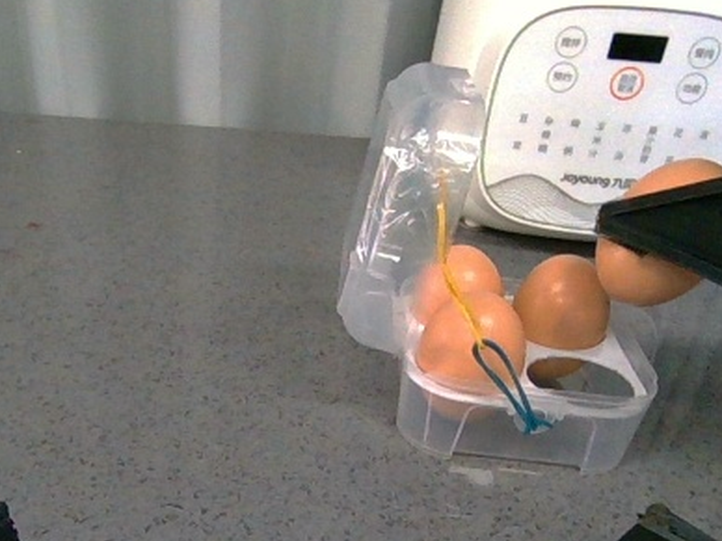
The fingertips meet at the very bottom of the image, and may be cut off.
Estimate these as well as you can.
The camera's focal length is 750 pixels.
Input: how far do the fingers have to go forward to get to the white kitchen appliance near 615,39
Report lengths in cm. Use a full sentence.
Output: Along the gripper's pointing direction, the white kitchen appliance near 615,39 lies ahead of the fingertips by 38.8 centimeters.
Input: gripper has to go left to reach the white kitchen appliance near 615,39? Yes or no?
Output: no
